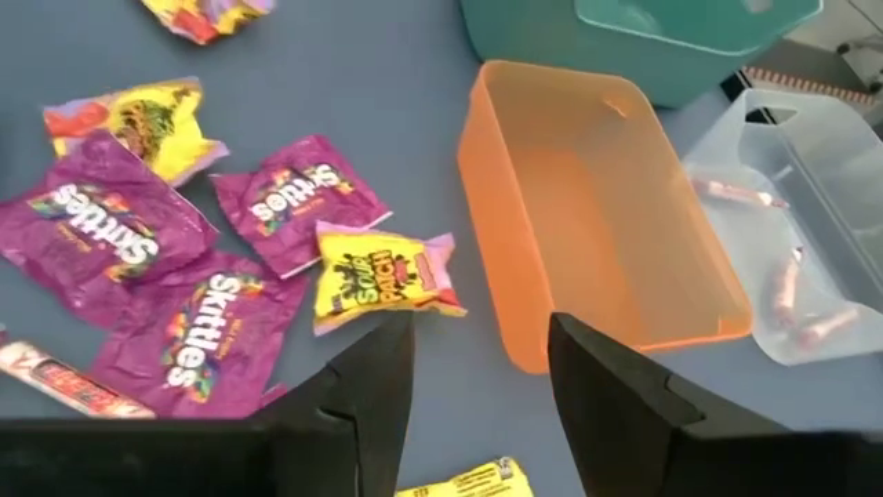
Q: Where does the yellow packet at pixel (x=380, y=278) sit, left or right, with respect to the gripper?
A: left
Q: How far ahead of your fingertips is the yellow packet at pixel (x=380, y=278), counting only the way the gripper faces? No need to be exact.
A: 5 in
